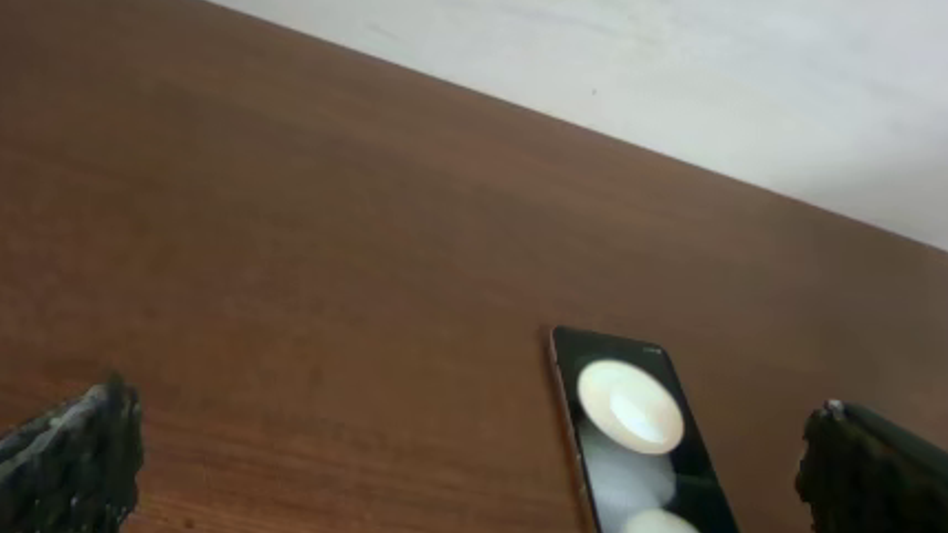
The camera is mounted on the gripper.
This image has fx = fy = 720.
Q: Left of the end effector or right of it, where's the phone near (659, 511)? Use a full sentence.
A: For alignment with the phone, the direction of travel is right.
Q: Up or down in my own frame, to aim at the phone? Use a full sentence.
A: Judging by the wrist camera, the tool tip reaches alignment with the phone by moving down.
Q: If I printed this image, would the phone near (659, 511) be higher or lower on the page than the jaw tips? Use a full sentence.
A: The phone near (659, 511) is lower in the image.
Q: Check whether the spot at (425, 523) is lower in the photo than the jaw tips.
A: Yes.
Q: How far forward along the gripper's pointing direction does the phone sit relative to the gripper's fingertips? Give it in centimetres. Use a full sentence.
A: The along-axis distance from the fingertips to the phone works out to 14.2 cm.
